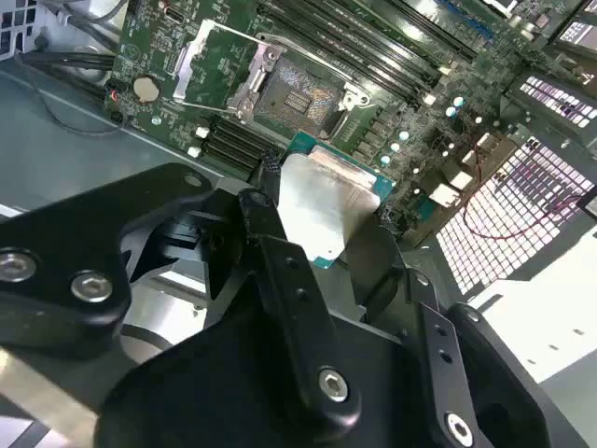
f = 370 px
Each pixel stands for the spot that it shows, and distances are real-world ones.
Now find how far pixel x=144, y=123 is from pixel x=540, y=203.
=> About 31.5 cm
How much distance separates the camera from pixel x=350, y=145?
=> About 32.7 cm
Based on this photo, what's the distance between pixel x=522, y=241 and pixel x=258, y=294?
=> About 23.2 cm
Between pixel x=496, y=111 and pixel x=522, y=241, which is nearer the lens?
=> Pixel x=522, y=241
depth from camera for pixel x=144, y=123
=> About 32.1 cm
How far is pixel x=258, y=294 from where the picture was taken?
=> About 8.0 cm
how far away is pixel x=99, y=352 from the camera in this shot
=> About 5.8 cm
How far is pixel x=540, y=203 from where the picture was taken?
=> About 24.7 cm
